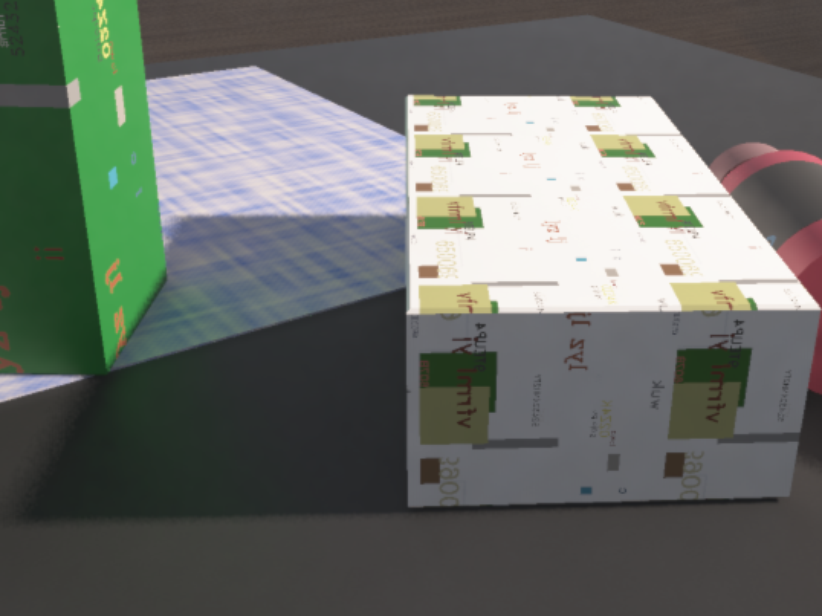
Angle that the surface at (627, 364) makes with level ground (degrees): 90 deg
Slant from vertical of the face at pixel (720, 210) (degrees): 90 deg
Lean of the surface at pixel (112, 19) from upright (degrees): 0 deg
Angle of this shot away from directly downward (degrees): 64 deg
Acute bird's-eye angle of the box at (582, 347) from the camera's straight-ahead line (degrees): 0 deg
